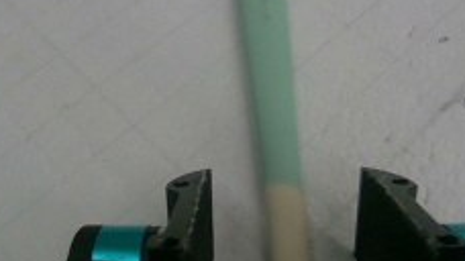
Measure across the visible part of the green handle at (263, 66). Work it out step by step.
Physical size ≈ 1.3 cm
Edge pixels: (249, 68), (289, 63)
Apparent size = √((289 - 249)² + (68 - 63)²) = 40 px
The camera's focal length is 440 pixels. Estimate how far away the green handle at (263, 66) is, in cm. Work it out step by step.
Depth = focal length × physical size / apparent size = 440 × 1.3 / 40 = 14.3 cm
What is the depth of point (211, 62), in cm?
13.7
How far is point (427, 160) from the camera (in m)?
0.119
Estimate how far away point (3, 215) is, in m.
0.118
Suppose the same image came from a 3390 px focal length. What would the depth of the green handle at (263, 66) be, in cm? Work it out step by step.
Depth = focal length × physical size / apparent size = 3390 × 1.3 / 40 = 110.2 cm
